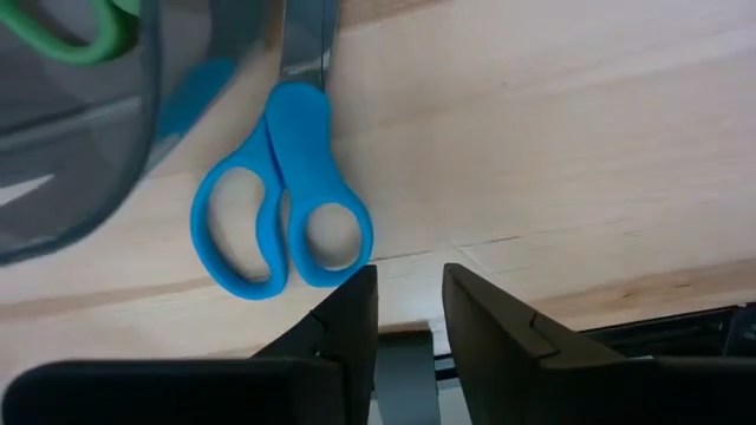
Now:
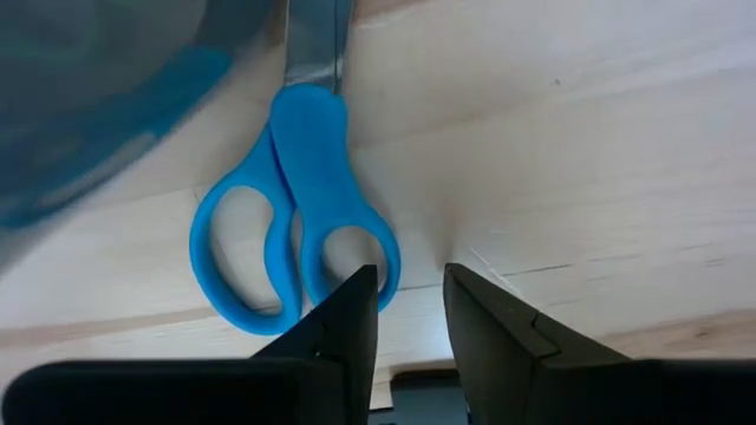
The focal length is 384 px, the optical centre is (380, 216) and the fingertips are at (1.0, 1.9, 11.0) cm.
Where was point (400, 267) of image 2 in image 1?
[372, 240]
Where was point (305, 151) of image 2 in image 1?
[294, 138]
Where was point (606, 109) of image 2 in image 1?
[544, 106]
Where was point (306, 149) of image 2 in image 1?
[296, 137]
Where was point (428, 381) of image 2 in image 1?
[399, 341]
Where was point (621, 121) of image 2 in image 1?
[557, 116]
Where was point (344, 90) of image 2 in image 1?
[329, 88]
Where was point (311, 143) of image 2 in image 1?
[300, 132]
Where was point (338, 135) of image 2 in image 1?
[323, 126]
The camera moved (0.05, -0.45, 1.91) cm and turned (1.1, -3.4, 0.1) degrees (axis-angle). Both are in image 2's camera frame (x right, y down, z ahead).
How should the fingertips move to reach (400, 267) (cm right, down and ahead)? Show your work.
Same point in image 1: (372, 240)
Lens distortion: small
Corrected for the turn = (372, 240) rotated by (-1.1, 3.4, -0.1) degrees = (395, 247)
Parallax in y = 247 - 267 = -20 px
Pixels from centre = 247 - 216 = 31 px
Depth = (focal length * move down - pixels from centre * move ahead) / parallax = (384 * (-0.45) - 31 * 1.91) / (-20) = (-172.8 - 59.21) / (-20) = -232.01 / (-20) = 11.6 cm
Right of the camera = (x - centre x) * depth / focal length = (400 - 380) * 11.6 / 384 = 0.6 cm
Down from the camera = (y - centre y) * depth / focal length = (267 - 216) * 11.6 / 384 = 1.5 cm
From the fingertips = (right, down, depth) - fingertips = (0.6, 1.5, 11.6) - (1.0, 1.9, 11.0) = (-0.4, -0.4, 0.6) cm
Between the fingers? maybe
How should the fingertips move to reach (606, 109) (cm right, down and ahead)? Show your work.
Same point in image 1: (544, 106)
Lens distortion: small
Corrected for the turn = (544, 106) rotated by (-1.1, 3.4, -0.1) degrees = (571, 111)
Parallax in x = 571 - 606 = -35 px
Pixels from centre = 571 - 380 = 191 px
Depth = (focal length * move right - pixels from centre * move ahead) / parallax = (384 * 0.05 - 191 * 1.91) / (-35) = (19.2 - 364.81) / (-35) = -345.61 / (-35) = 9.9 cm
Right of the camera = (x - centre x) * depth / focal length = (606 - 380) * 9.9 / 384 = 5.8 cm
Down from the camera = (y - centre y) * depth / focal length = (109 - 216) * 9.9 / 384 = -2.8 cm
From the fingertips = (right, down, depth) - fingertips = (5.8, -2.8, 9.9) - (1.0, 1.9, 11.0) = (4.8, -4.7, -1.1) cm
Between the fingers? no
